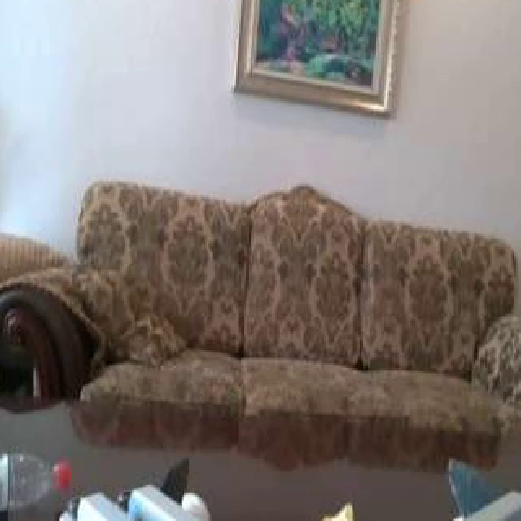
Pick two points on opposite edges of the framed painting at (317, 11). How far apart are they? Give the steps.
Real size ≈ 77.1 cm
Edge pixels: (243, 6), (397, 18)
Size in the image = √((397 - 243)² + (18 - 6)²) = 154 px
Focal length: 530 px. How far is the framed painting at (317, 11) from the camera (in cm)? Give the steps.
Depth = focal length × real size / size in the image = 530 × 77.1 / 154 = 265.3 cm
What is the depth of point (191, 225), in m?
2.335
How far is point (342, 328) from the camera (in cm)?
240.2
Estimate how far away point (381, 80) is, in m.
2.679
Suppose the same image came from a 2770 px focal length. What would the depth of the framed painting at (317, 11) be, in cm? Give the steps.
Depth = focal length × real size / size in the image = 2770 × 77.1 / 154 = 1386.8 cm
